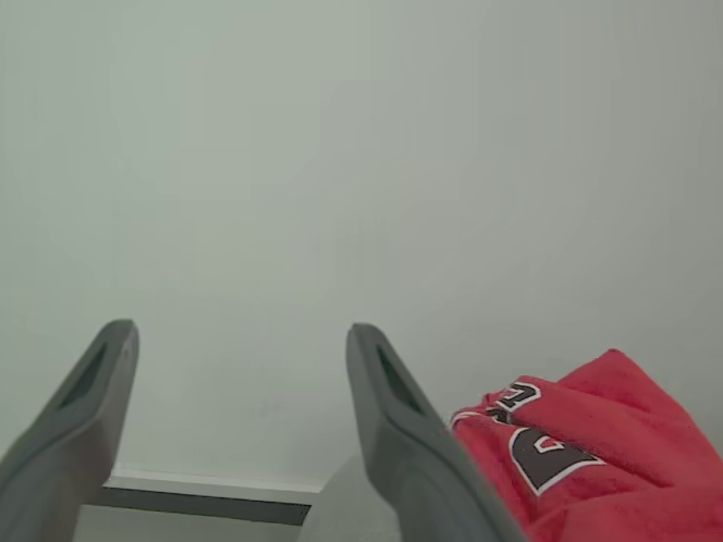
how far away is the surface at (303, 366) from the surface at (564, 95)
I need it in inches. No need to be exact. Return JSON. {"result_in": 16}
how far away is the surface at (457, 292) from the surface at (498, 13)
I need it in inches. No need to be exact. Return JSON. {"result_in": 11}
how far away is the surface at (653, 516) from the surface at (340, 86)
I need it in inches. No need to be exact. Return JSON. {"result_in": 18}
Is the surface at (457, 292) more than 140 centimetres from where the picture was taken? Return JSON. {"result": false}
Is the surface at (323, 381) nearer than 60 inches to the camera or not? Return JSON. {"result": true}
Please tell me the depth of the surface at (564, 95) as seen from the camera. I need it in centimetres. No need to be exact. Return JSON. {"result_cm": 59}
